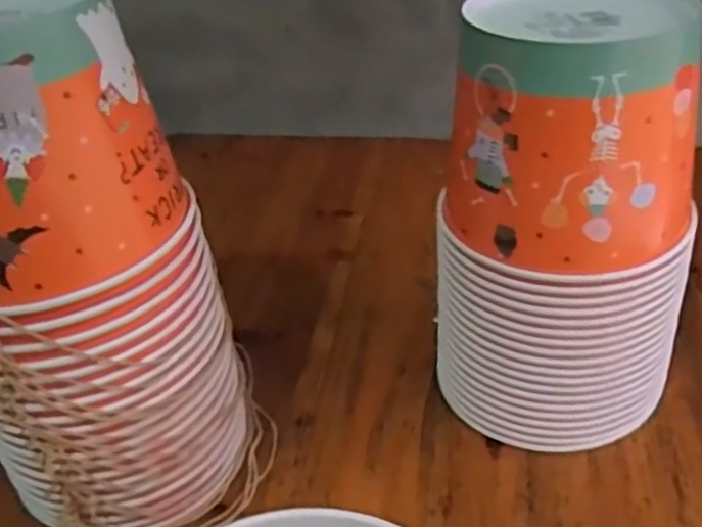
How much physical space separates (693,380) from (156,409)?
0.39 meters

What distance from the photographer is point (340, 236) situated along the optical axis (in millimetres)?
756

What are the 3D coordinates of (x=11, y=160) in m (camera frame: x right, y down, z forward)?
(-0.161, -0.049, 0.355)

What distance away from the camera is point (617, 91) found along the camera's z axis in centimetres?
38.8

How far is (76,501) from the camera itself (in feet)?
1.50

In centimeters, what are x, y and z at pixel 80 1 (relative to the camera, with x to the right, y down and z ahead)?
(-12.9, -12.5, 35.7)

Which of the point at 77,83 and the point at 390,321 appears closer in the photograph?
the point at 77,83

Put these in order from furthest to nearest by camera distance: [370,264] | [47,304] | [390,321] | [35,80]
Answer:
[370,264] → [390,321] → [47,304] → [35,80]

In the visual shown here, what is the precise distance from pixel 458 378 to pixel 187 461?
0.20 m

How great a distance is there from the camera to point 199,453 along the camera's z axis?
0.49m

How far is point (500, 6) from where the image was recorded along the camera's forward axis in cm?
45.1

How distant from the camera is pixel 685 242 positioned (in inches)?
18.59

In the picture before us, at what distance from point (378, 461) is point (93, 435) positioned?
0.19 meters

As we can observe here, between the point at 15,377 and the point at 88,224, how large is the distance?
96 millimetres

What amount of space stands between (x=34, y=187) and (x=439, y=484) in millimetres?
315

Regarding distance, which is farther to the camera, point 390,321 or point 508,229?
point 390,321

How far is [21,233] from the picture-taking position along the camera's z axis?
1.204 ft

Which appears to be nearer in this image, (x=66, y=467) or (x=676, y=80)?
(x=676, y=80)

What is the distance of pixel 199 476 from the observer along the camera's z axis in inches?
19.54

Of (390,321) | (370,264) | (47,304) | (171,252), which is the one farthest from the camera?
(370,264)

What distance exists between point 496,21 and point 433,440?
285 mm

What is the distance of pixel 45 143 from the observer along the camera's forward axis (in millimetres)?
358

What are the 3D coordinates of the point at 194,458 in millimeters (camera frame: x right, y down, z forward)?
(-100, 124, 486)
